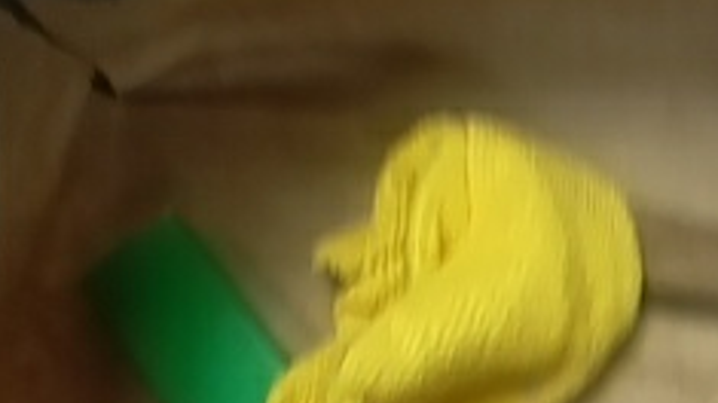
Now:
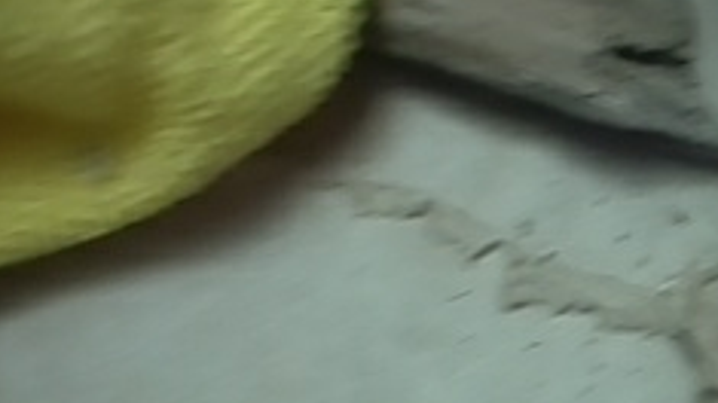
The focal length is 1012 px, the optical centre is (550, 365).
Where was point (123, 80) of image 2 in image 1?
[559, 357]
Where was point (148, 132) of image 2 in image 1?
[561, 374]
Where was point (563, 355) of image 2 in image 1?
out of view
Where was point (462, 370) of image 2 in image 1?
out of view
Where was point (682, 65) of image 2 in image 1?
out of view
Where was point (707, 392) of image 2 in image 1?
out of view
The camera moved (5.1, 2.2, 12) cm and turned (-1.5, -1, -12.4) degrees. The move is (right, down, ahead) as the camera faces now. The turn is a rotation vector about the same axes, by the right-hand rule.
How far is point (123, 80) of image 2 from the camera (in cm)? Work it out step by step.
Same point in image 1: (559, 357)
Lens distortion: too large to triangulate
Estimated depth ≈ 10.2 cm
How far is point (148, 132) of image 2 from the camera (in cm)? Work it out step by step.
Same point in image 1: (561, 374)
Lens distortion: small
Without the rotation = (561, 374) rotated by (1.5, 1, 12.4) degrees = (579, 352)
Parallax in x = 579 − 148 = 431 px
Pixels from centre = 579 − 550 = 29 px
Depth = (focal length × move right − pixels from centre × move ahead) / parallax = (1012 × 5.1 − 29 × 12) / 431 = (5161.2 − 348) / 431 = 4813.2 / 431 = 11.2 cm
